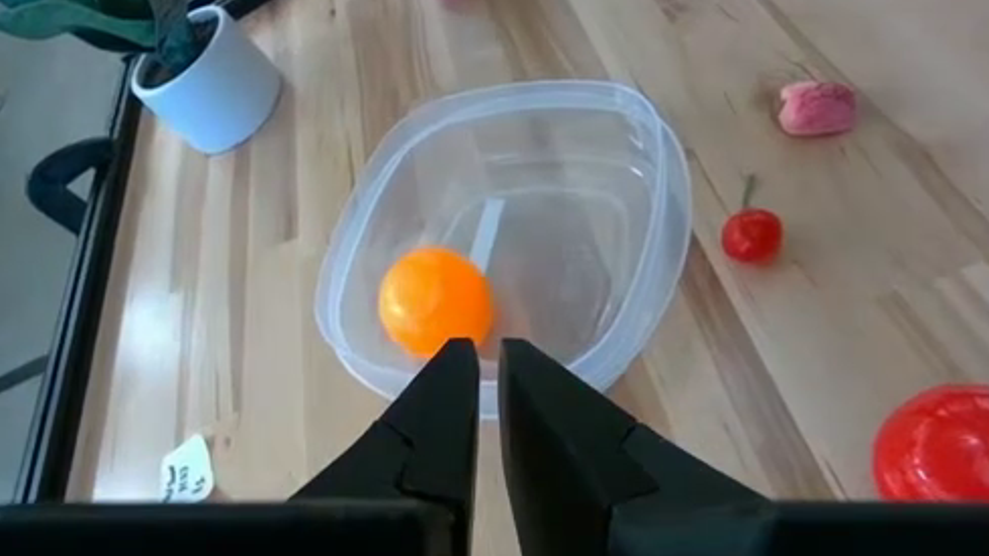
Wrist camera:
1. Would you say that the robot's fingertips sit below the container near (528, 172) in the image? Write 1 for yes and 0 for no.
1
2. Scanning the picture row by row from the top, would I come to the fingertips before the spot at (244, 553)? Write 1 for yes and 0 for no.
1
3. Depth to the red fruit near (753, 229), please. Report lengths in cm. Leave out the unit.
27.2
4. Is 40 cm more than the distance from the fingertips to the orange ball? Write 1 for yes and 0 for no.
1
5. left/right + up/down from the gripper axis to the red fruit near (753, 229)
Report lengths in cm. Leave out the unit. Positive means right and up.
[12.1, -2.6]
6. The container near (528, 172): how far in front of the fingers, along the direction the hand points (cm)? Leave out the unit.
26.2
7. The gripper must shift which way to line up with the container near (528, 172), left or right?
right
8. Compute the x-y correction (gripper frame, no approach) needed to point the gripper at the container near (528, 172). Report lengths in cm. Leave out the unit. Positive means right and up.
[3.9, -2.4]
